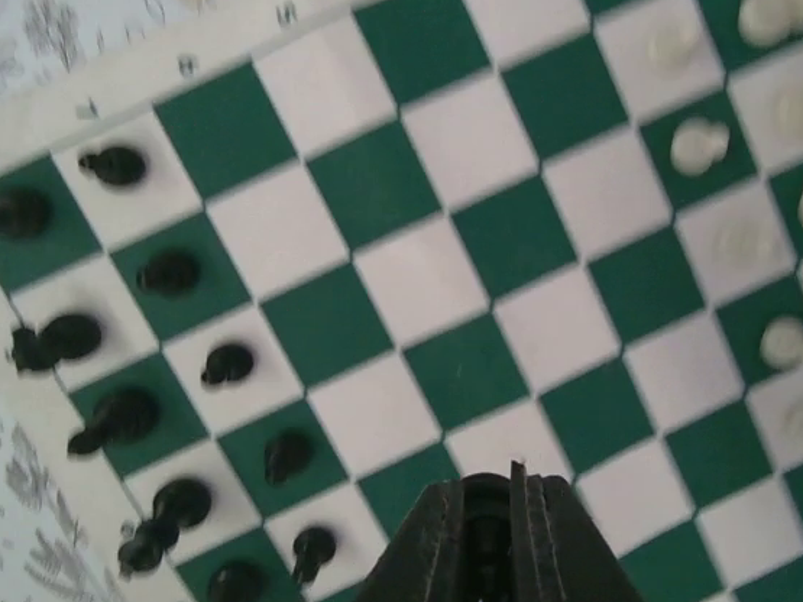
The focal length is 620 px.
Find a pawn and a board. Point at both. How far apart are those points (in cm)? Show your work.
Pawn: at (314, 544), depth ≈ 22.6 cm
Board: at (404, 125), depth ≈ 21.4 cm
Offset in the image plane ≈ 15.3 cm
Depth offset = 22.6 - 21.4 = 1.2 cm
Straight-line distance = √(offset in the image plane² + depth offset²) = √(15.3² + 1.2²) = 15.3 cm
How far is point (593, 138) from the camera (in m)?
0.220
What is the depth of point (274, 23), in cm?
20.6
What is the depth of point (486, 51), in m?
0.213
